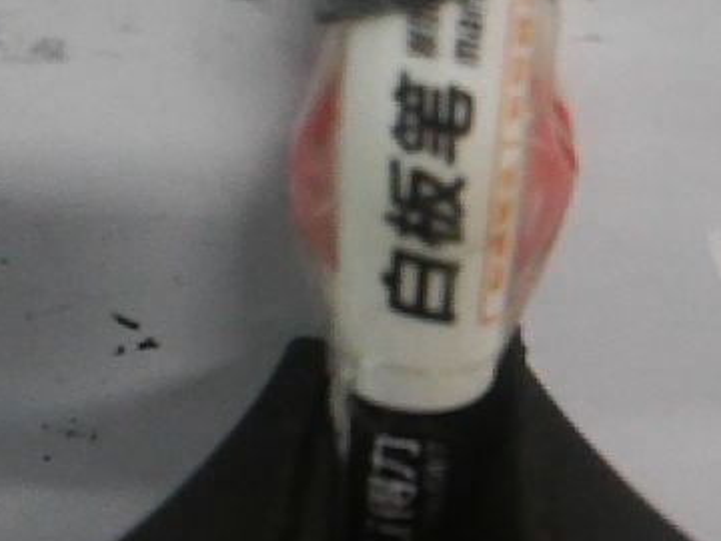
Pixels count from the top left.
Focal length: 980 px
Q: how far the spot at pixel (229, 217) from the black-and-white marker at (435, 201)
Use inches.
A: It comes to 1.6 inches.
Q: Find the distance between the spot at pixel (87, 43) and the camera. Use inches.
A: Close to 4.1 inches.
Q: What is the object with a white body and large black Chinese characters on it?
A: It is a whiteboard marker.
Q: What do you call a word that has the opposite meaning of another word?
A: A word with the opposite meaning is called an antonym.
Q: Need depth of the spot at pixel (589, 19) from the camera. Use inches.
A: Its depth is about 4.0 inches.
Q: Depth of the black-and-white marker at (435, 201) from the viewer (inches)?
A: Around 3.3 inches.
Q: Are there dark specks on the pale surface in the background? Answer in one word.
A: Yes
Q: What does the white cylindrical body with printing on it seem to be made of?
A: It seems to be made of plastic.
